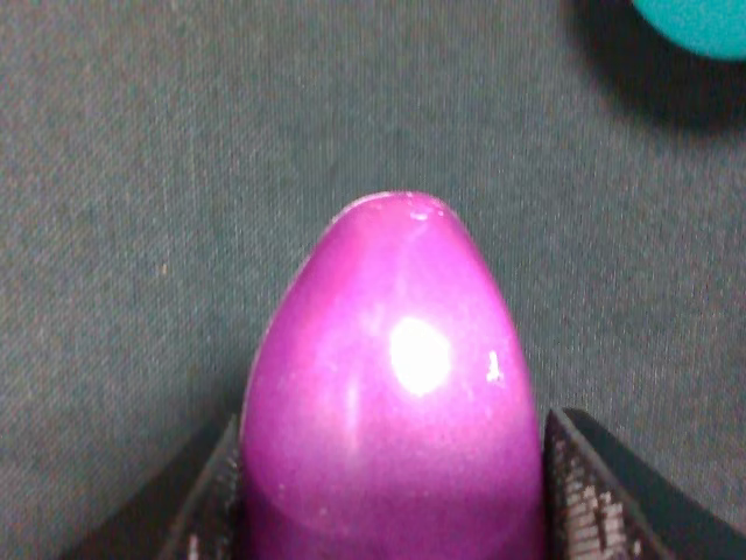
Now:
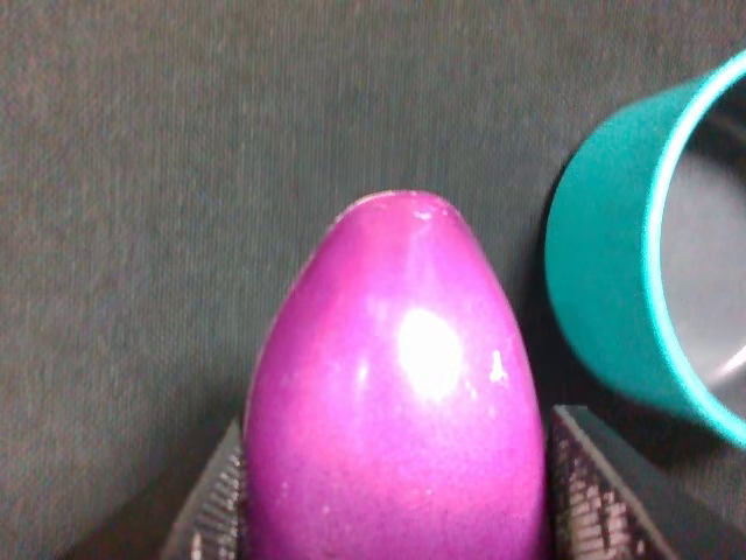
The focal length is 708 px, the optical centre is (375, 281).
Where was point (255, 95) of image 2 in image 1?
out of view
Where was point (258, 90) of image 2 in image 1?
out of view
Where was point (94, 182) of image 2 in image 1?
out of view
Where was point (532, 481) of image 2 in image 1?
moved
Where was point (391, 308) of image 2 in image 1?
moved
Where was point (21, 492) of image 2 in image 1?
[97, 126]
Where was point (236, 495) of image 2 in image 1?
moved
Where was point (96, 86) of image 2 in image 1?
out of view
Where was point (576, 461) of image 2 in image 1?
on the gripper
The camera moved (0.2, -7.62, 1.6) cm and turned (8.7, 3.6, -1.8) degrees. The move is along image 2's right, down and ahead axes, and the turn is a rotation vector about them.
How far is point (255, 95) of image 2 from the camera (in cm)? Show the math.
Same point in image 1: out of view, so can't triangulate
Estimated depth ≈ 21.2 cm
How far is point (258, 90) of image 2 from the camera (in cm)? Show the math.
Same point in image 1: out of view, so can't triangulate
Estimated depth ≈ 21.2 cm
